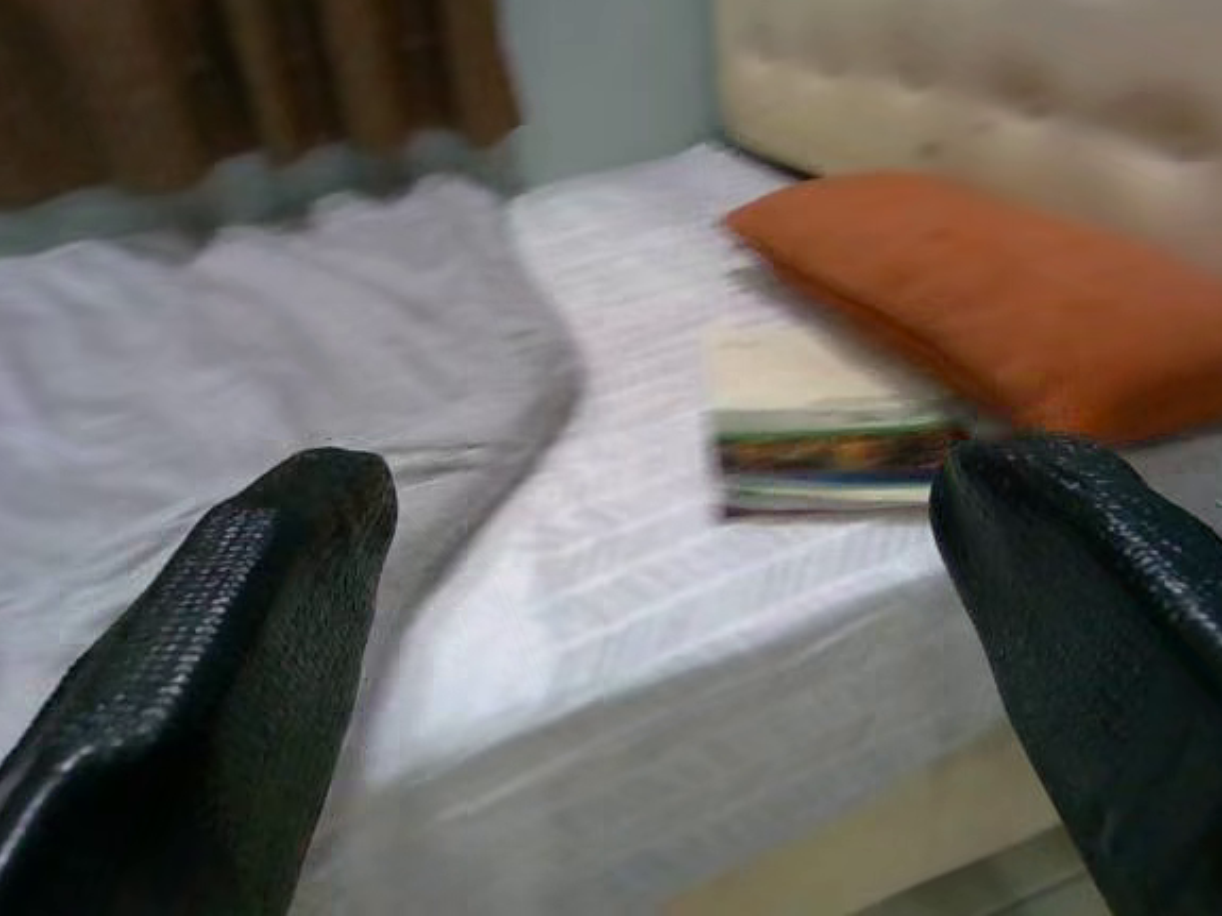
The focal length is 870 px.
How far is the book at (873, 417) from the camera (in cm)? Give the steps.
Actual size: about 20.1 cm
Endpoints: (710, 424), (963, 414)
Size in the image = sqrt((963 - 710)^2 + (424 - 414)^2) = 253 px
Depth = focal length * actual size / size in the image = 870 * 20.1 / 253 = 69.1 cm
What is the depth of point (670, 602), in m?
0.553
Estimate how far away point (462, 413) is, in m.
0.685
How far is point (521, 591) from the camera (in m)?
0.563
